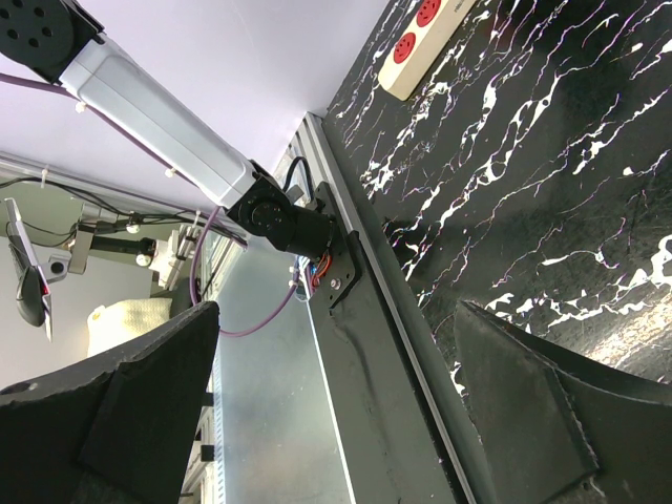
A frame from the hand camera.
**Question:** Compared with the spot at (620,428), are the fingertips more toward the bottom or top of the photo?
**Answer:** top

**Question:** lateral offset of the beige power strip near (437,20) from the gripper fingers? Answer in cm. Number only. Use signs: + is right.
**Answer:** +10.7

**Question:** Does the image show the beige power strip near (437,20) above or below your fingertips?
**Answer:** above

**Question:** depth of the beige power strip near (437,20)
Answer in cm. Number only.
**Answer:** 43.6

